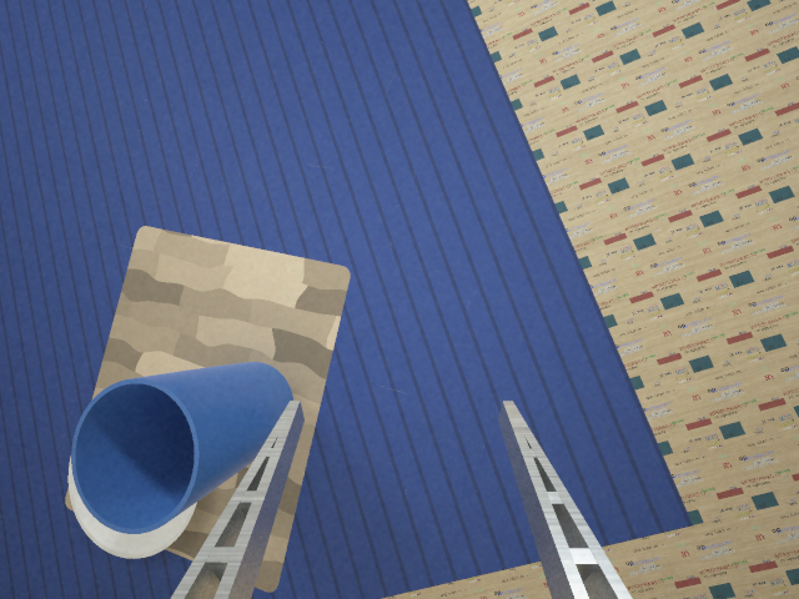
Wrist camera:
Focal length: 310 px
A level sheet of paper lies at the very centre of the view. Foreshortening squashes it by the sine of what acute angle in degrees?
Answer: 80
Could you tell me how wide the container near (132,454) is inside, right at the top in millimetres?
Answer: 97
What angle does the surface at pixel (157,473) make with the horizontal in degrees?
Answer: 89
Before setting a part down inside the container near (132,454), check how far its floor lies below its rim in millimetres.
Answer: 132
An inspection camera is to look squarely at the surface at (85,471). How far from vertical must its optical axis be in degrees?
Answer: 90
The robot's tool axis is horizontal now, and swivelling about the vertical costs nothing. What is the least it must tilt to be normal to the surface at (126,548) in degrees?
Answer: 57
